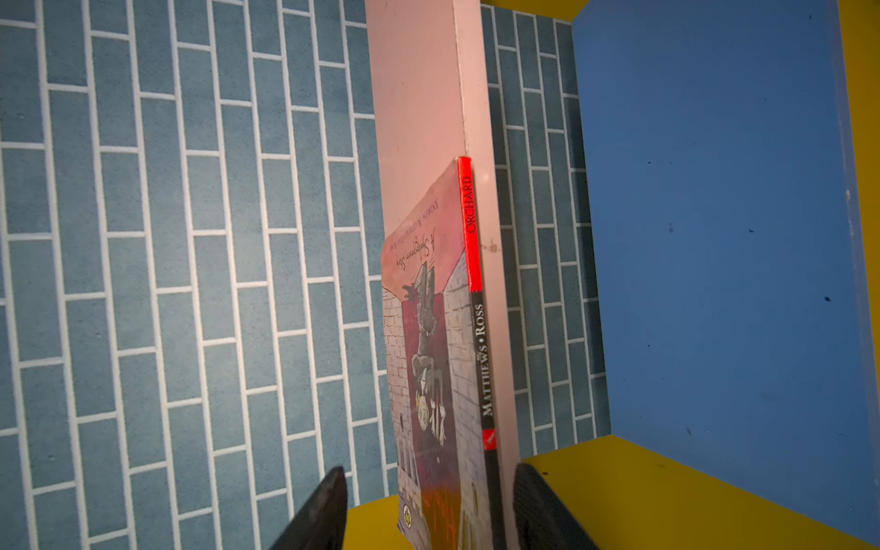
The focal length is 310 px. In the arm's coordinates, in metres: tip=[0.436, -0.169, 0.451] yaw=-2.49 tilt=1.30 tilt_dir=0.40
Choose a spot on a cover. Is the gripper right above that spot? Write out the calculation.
Cover: pixel (432, 277)
Spot straight below the gripper: (493, 454)
Offset right in the picture ≈ -0.051 m
Offset up in the picture ≈ 0.047 m
Picture right, in the arm's axes = (cos(yaw), sin(yaw)) = (cos(-2.49), sin(-2.49)) = (-0.795, -0.606)
Picture up, in the arm's axes = (-sin(yaw), cos(yaw)) = (0.606, -0.795)
Move = offset right × picture right + offset up × picture up = -0.051 × (-0.795, -0.606) + 0.047 × (0.606, -0.795) = (0.069, -0.006) m
Goal = tip + move = (0.436, -0.169) + (0.069, -0.006) = (0.505, -0.175) m
Length of the move = √(0.069² + (-0.006)²) = 0.069 m
Lined up (within 0.02 m)? 0.069 ≥ 0.02, so no
